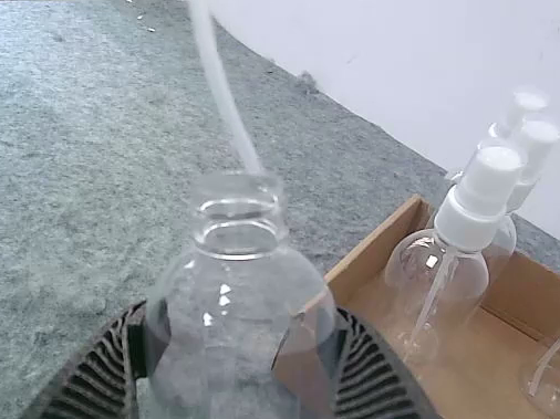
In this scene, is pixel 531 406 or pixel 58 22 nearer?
pixel 531 406

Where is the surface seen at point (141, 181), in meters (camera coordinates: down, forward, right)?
(-0.020, 0.361, -0.101)

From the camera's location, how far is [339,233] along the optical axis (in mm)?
382

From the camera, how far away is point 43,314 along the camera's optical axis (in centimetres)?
25.2

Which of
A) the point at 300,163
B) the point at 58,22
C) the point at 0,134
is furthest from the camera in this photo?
the point at 58,22

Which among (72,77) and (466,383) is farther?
(72,77)

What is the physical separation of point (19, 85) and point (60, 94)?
3.4 cm

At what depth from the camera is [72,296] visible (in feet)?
0.87

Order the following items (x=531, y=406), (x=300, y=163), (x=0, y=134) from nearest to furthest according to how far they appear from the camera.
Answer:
(x=531, y=406), (x=0, y=134), (x=300, y=163)

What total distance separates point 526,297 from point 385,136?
255mm

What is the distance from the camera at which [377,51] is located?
52.2 cm

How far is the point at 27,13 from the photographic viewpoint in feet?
1.79

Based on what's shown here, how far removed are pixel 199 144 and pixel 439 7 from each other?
0.25 m

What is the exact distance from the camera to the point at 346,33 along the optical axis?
1.773 ft

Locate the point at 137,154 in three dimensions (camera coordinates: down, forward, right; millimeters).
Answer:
(-43, 388, -112)

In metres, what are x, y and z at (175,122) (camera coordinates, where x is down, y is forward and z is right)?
(-0.078, 0.445, -0.094)

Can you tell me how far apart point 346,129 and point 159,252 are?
0.932 feet

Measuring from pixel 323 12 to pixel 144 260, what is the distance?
1.231ft

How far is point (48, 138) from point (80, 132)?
0.086ft

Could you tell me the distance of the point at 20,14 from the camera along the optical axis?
21.27 inches

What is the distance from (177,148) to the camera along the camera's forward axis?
0.41 meters

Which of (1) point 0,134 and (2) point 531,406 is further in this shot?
(1) point 0,134

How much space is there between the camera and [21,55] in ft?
1.52
